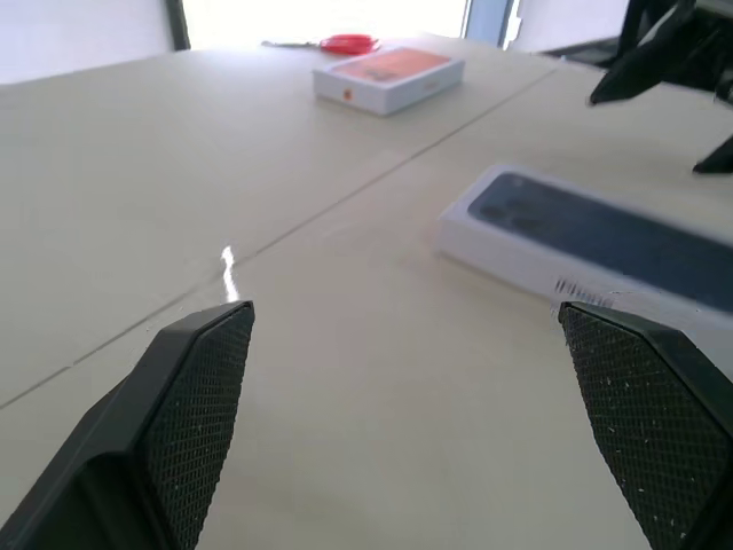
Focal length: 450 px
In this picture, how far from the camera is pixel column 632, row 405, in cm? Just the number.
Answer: 7.5
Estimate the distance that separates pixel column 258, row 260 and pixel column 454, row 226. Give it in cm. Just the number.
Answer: 11.5
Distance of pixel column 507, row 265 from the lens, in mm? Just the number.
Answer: 253
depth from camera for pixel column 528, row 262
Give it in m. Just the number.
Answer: 0.244
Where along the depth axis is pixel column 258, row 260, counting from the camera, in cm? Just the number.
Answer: 25.9
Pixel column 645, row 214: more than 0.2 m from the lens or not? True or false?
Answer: True
